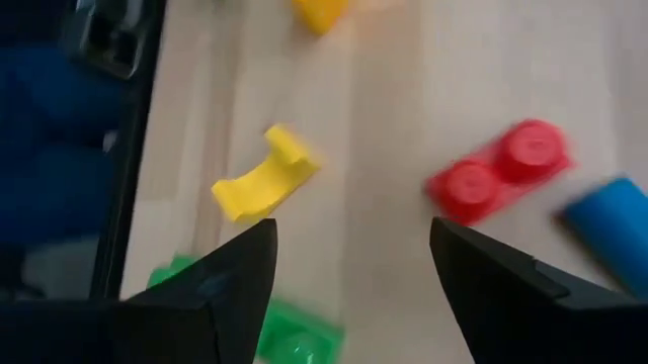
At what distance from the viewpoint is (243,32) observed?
0.868 feet

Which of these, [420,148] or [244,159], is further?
[244,159]

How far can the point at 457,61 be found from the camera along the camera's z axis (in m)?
0.199

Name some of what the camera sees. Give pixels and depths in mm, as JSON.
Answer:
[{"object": "red two-stud block", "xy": [498, 170], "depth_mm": 153}]

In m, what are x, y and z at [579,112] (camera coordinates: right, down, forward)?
(0.134, -0.036, 0.171)

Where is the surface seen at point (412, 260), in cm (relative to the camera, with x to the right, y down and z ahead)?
(5.0, 4.5, 18.8)

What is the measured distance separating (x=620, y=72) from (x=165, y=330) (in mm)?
227

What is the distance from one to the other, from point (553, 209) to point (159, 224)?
266 mm

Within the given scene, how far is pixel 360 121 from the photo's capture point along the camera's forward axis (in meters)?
0.215

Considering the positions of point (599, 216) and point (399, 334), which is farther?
point (399, 334)

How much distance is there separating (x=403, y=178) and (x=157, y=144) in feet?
0.677

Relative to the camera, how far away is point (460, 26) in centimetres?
20.2

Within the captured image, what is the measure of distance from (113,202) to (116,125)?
71mm

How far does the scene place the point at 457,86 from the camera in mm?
197

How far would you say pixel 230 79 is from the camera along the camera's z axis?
261mm

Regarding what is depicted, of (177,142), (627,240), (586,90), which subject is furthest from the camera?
(177,142)

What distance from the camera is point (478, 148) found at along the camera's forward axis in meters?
0.186

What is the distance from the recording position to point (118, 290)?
266mm
